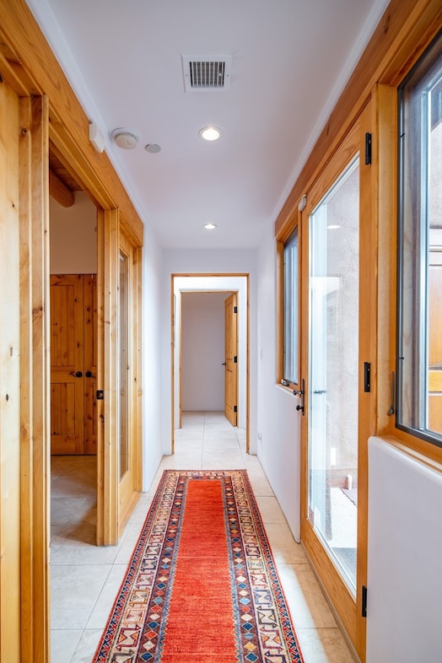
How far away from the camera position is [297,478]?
2.28 m

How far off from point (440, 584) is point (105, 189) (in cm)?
216

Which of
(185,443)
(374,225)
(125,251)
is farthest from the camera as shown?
(185,443)

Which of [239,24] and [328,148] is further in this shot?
[328,148]

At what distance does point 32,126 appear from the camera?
1.25 meters

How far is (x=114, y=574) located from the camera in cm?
190

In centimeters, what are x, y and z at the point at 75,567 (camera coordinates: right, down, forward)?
(-83, 135, 196)

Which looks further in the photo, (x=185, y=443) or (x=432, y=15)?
(x=185, y=443)

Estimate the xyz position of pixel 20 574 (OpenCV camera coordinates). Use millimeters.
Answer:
(-674, 817, 1151)

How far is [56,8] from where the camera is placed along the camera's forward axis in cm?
124

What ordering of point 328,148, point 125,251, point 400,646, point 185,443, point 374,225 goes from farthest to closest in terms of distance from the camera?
1. point 185,443
2. point 125,251
3. point 328,148
4. point 374,225
5. point 400,646

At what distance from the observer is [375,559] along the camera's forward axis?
1.18 metres

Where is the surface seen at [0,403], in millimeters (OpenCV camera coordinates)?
(-680, 224, 1082)

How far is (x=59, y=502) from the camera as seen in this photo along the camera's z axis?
9.36ft

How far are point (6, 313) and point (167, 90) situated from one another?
120 centimetres

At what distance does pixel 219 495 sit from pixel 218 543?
743mm

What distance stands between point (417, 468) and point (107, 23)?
1734 mm

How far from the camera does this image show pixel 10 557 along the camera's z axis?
3.61ft

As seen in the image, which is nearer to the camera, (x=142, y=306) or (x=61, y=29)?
(x=61, y=29)

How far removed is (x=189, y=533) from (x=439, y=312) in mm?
2071

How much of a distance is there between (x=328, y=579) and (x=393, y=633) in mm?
721

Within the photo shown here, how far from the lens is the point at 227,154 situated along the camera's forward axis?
2.18 meters

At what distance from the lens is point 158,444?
12.3ft
